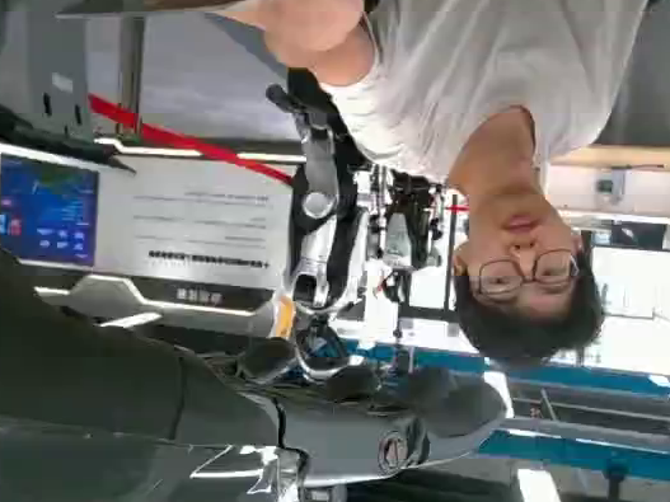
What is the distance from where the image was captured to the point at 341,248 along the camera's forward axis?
1.943m

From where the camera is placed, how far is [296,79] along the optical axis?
5.757ft

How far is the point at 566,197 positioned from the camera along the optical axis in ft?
9.509

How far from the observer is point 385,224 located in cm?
439.0

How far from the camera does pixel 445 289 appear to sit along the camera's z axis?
810.1 centimetres

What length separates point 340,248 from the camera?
6.362 ft

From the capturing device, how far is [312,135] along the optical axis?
1.787 meters
